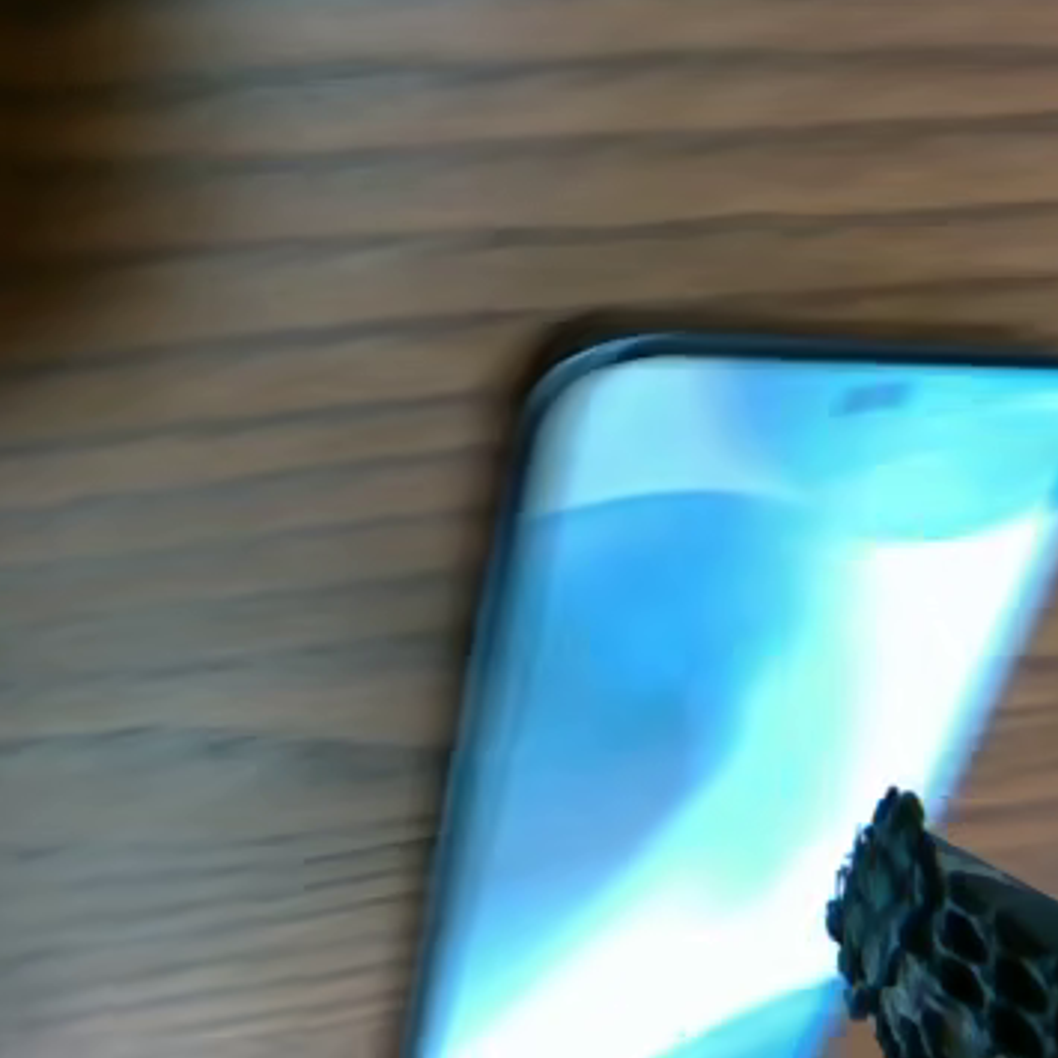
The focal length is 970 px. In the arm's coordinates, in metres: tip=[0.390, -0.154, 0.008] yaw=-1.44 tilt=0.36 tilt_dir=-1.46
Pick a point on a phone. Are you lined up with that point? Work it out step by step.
Phone: pixel (794, 514)
Spot straight below the gripper: (337, 753)
Offset right in the picture ~ 0.049 m
Offset up in the picture ~ 0.028 m
Picture right, in the arm's axes = (cos(yaw), sin(yaw)) = (cos(-1.44), sin(-1.44)) = (0.130, -0.991)
Picture up, in the arm's axes = (-sin(yaw), cos(yaw)) = (0.991, 0.130)
Move = offset right * picture right + offset up * picture up = 0.049 * (0.130, -0.991) + 0.028 * (0.991, 0.130) = (0.034, -0.045) m
Goal = tip + move = (0.390, -0.154) + (0.034, -0.045) = (0.424, -0.199) m
Distance to move = sqrt(0.034**2 + (-0.045)**2) = 0.056 m
Lined up (within 0.02 m)? 0.056 >= 0.02, so no
